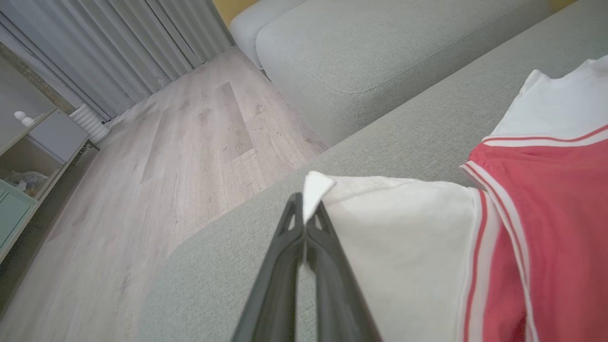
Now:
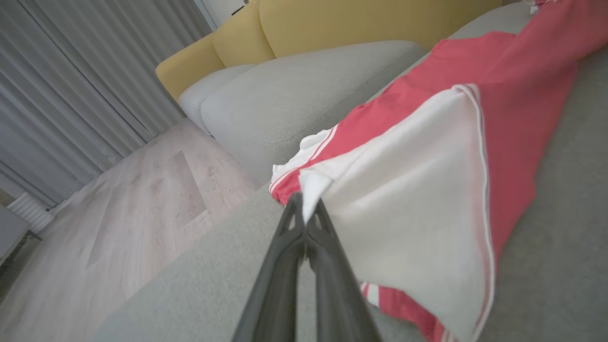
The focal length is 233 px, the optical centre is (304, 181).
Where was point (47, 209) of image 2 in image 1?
[103, 122]
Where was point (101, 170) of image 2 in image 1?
[151, 91]
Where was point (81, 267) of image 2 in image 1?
[136, 181]
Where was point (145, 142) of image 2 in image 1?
[192, 68]
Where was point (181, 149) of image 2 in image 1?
[228, 81]
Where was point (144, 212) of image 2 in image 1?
[192, 140]
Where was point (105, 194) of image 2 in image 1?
[155, 116]
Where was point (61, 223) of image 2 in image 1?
[116, 137]
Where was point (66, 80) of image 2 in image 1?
out of view
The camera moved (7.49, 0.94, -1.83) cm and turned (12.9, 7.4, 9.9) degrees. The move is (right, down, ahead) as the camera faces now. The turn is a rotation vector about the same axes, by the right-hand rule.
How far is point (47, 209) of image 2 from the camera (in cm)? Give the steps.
Match in image 1: (103, 122)
Lens distortion: too large to triangulate
Depth by eye ≈ 264.2 cm
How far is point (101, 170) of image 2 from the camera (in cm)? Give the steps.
Match in image 1: (151, 91)
Lens distortion: small
Without the rotation = (151, 91) rotated by (-12.9, -7.4, -9.9) degrees = (103, 172)
Shift in x = 103 - 101 = 2 px, too small to triangulate
Depth by eye ≈ 282.7 cm
